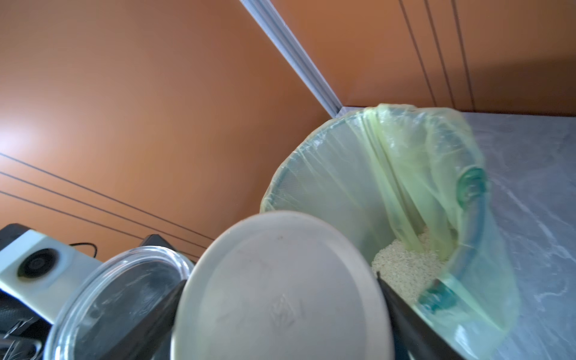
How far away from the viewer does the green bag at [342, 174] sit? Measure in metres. The camera is 0.320m from the green bag at [342, 174].
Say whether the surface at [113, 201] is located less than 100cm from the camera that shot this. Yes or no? Yes.
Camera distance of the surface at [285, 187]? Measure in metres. The surface at [285, 187] sits about 0.318m away.
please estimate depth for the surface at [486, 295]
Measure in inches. It's 4.9in away.
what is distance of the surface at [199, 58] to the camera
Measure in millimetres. It's roughly 541mm from the lens.
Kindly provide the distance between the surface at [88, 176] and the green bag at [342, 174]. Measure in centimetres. ~60.6cm
